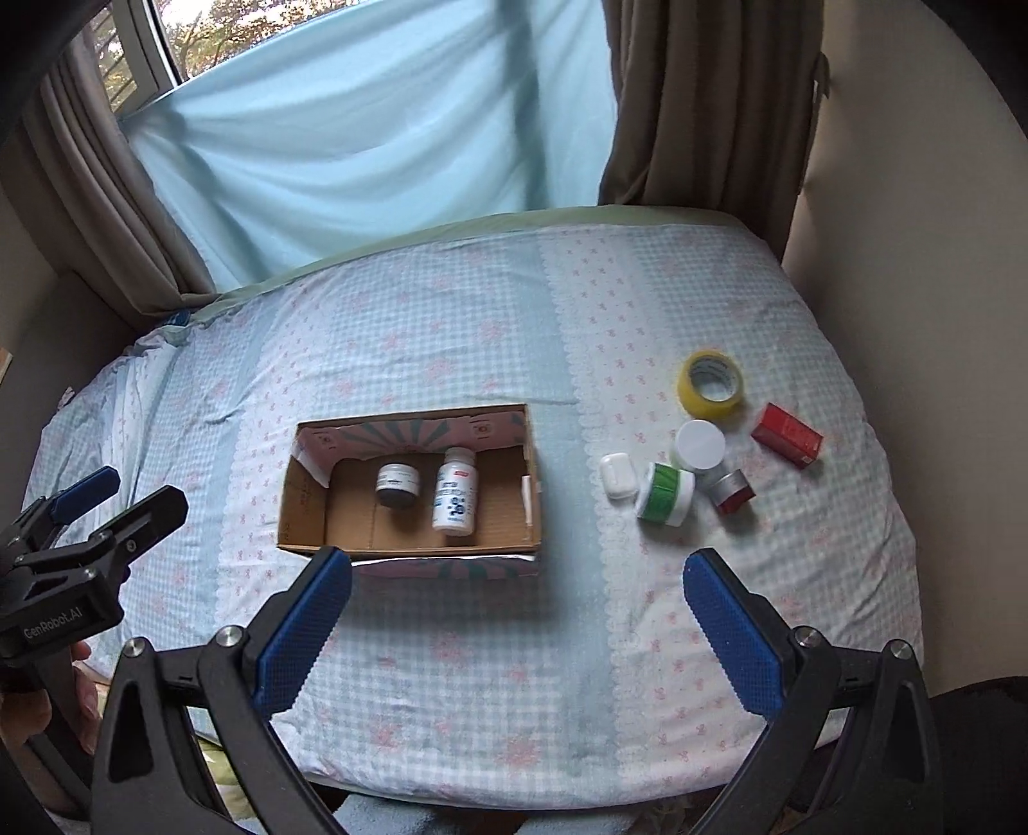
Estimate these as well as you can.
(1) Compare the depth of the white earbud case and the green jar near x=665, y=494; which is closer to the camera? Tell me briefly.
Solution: Going with the green jar.
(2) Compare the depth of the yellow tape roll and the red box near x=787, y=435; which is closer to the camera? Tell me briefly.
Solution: Going with the red box.
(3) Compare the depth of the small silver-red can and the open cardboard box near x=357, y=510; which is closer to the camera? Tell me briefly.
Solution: Going with the small silver-red can.
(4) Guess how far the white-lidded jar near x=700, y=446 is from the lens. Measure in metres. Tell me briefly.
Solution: About 0.453 metres from the camera.
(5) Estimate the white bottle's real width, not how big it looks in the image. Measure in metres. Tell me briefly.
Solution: roughly 0.051 metres
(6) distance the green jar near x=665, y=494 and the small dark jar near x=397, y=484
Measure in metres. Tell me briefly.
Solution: 0.318 metres or so.
